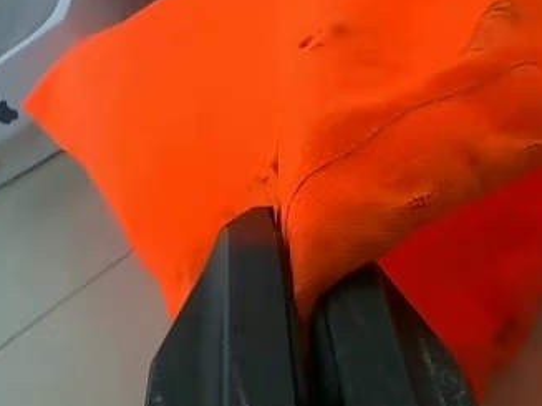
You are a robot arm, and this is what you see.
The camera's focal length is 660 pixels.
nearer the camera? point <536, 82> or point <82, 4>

Point <536, 82>

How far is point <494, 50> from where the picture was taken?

9.5cm

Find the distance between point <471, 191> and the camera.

8.1cm

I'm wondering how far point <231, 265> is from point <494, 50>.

5.2cm

